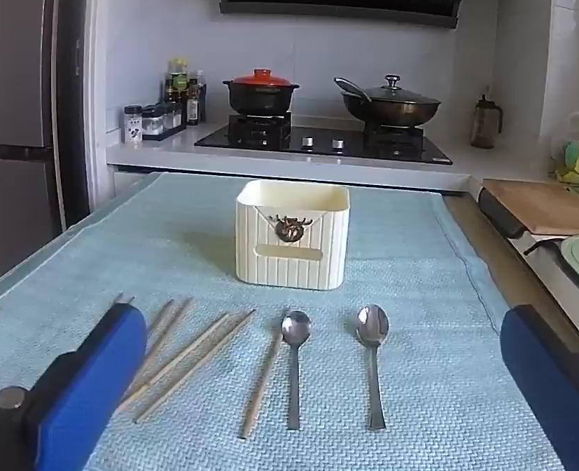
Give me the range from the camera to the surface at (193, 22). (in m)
1.52 m
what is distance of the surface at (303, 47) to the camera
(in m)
1.52 m
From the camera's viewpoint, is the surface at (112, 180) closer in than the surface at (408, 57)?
Yes
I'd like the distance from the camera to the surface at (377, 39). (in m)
1.47 m
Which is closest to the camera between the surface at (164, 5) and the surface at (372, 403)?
The surface at (372, 403)
